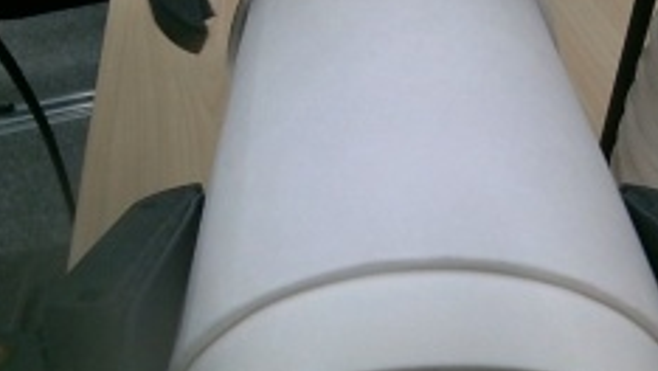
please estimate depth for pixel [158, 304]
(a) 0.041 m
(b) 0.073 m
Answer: b
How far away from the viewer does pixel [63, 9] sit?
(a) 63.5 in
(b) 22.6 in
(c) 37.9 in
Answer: a
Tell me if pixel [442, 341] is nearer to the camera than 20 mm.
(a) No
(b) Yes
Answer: a
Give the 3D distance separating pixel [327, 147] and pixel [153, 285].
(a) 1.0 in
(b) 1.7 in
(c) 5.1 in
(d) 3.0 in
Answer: a
